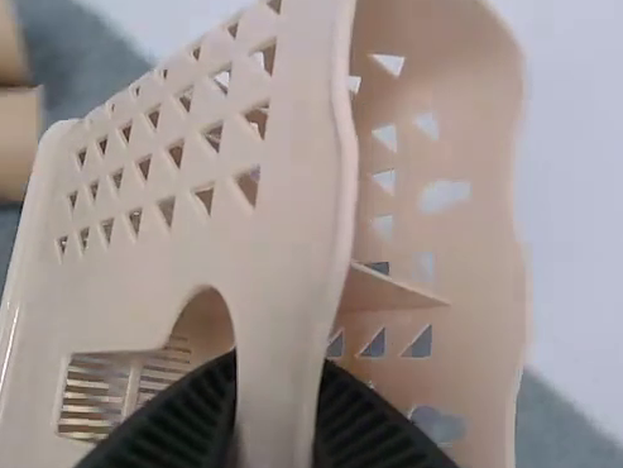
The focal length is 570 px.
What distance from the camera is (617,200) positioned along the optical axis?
474mm

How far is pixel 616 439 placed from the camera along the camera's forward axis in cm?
57.5

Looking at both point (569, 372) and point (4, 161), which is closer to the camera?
point (4, 161)

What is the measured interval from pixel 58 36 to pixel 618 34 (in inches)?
17.31

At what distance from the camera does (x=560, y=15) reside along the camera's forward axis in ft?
1.428

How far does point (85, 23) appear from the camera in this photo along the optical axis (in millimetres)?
507

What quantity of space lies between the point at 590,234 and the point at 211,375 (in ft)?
1.503

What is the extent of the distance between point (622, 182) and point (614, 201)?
17mm

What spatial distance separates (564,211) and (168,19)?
39.1 centimetres

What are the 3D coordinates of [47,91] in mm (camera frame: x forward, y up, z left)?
(456, 111, 207)

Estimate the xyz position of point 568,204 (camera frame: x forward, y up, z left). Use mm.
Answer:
(489, 25, -216)

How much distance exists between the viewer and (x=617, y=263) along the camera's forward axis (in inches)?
19.55

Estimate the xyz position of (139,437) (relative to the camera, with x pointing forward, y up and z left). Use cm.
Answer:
(9.4, -3.4, 2.9)

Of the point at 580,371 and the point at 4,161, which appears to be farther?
the point at 580,371

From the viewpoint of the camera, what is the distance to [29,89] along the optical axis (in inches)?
17.93

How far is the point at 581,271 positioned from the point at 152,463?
498 mm

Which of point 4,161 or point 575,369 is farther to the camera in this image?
point 575,369

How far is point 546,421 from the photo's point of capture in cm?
54.1

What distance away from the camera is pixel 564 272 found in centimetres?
51.8

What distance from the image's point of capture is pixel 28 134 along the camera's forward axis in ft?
1.389

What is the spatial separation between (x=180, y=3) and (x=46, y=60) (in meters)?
0.136
